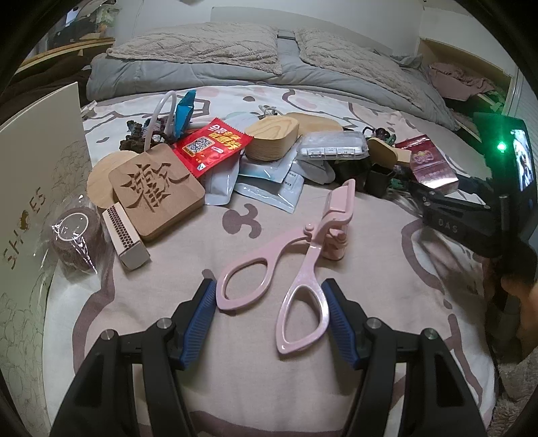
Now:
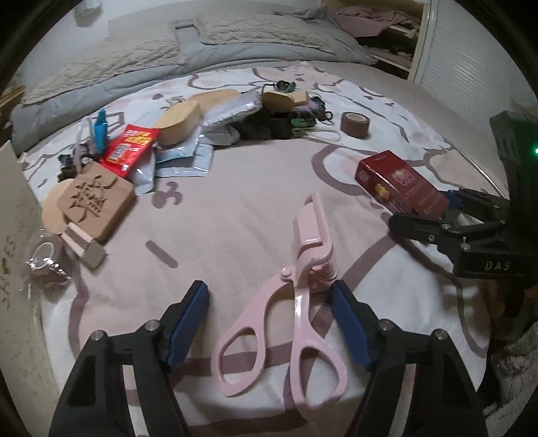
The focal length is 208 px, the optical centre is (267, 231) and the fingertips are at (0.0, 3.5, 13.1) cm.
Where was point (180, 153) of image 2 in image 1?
[268, 174]
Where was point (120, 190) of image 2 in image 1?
[188, 191]
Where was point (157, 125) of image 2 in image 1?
[249, 132]
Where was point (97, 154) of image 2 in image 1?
[173, 137]
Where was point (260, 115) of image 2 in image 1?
[363, 163]
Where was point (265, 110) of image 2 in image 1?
[368, 159]
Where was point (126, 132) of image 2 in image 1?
[212, 126]
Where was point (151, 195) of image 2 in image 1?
[223, 212]
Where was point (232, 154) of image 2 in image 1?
[322, 196]
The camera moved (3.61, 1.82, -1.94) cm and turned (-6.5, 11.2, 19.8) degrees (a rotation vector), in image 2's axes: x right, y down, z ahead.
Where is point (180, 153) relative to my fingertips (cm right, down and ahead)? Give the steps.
Match in image 1: (268, 174)
Lens distortion: too large to triangulate
Depth ≈ 19.4 cm
Right of the camera ≈ -9.1 cm
Down from the camera ≈ -8.2 cm
From the fingertips = (right, down, depth) - fingertips = (-9.1, -8.2, 19.4) - (0.0, 3.5, 13.1) = (-9.1, -11.7, 6.3) cm
Between the fingers? no
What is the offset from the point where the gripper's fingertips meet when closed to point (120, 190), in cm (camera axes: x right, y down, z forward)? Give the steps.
Match in image 1: (188, 191)
Lens distortion: too large to triangulate
Depth ≈ 15.4 cm
Right of the camera ≈ -13.5 cm
Down from the camera ≈ -3.8 cm
From the fingertips = (right, down, depth) - fingertips = (-13.5, -3.8, 15.4) - (0.0, 3.5, 13.1) = (-13.5, -7.3, 2.3) cm
Between the fingers? no
